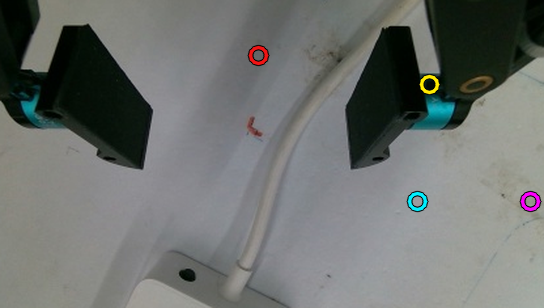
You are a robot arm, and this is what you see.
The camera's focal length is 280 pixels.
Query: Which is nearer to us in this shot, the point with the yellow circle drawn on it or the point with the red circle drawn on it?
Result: the point with the yellow circle drawn on it
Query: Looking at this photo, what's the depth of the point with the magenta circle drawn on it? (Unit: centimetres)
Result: 15.3 cm
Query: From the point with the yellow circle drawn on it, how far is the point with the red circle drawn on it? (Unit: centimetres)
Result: 9.4 cm
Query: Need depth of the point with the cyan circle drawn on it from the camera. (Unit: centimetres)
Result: 15.5 cm
